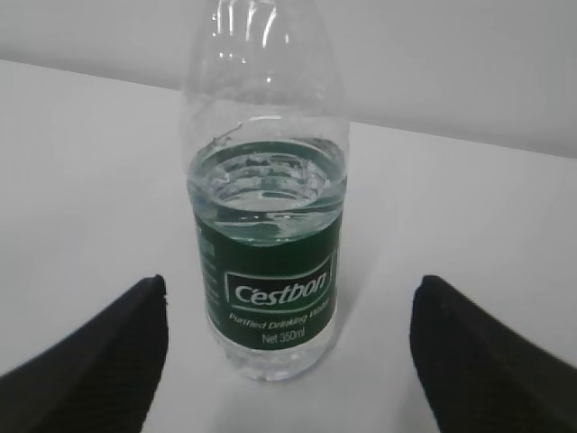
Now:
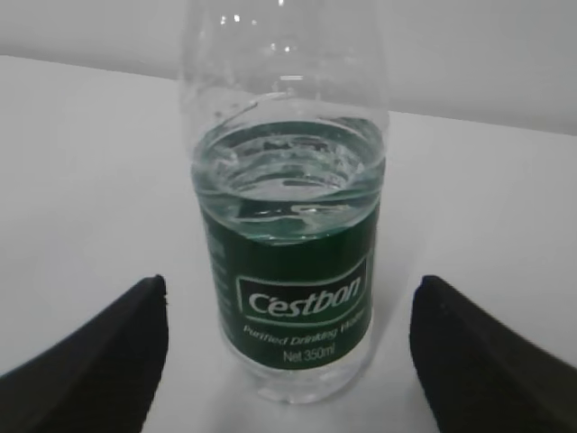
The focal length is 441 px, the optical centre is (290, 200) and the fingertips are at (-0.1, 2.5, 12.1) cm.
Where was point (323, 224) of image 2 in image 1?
[295, 228]
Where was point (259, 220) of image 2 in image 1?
[241, 224]
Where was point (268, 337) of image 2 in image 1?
[249, 323]
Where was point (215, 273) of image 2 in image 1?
[204, 269]
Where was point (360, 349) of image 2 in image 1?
[325, 333]
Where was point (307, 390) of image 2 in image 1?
[281, 368]
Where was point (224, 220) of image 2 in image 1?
[213, 224]
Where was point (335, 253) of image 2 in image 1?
[306, 253]
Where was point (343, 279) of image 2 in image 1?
[312, 274]
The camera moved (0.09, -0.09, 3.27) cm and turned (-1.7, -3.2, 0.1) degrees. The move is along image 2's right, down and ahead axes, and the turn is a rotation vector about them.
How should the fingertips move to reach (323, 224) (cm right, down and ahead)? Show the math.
Same point in image 1: (295, 228)
Lens distortion: small
Without the rotation = (295, 228) rotated by (1.7, 3.2, -0.1) degrees = (320, 215)
Disparity in y = 215 - 224 = -9 px, too small to triangulate
Depth ~ 11.7 cm
Right of the camera = (x - centre x) * depth / focal length = (323 - 290) * 11.7 / 441 = 0.9 cm
Down from the camera = (y - centre y) * depth / focal length = (224 - 200) * 11.7 / 441 = 0.6 cm
From the fingertips = (right, down, depth) - fingertips = (0.9, 0.6, 11.7) - (-0.1, 2.5, 12.1) = (1.0, -1.9, -0.4) cm
Between the fingers? no
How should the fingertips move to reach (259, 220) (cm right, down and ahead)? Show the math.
Same point in image 1: (241, 224)
Lens distortion: small, but the point shifts too little to triangulate reliably
Depth ~ 11.7 cm
Right of the camera = (x - centre x) * depth / focal length = (259 - 290) * 11.7 / 441 = -0.8 cm
Down from the camera = (y - centre y) * depth / focal length = (220 - 200) * 11.7 / 441 = 0.5 cm
From the fingertips = (right, down, depth) - fingertips = (-0.8, 0.5, 11.7) - (-0.1, 2.5, 12.1) = (-0.7, -2.0, -0.4) cm
Between the fingers? no
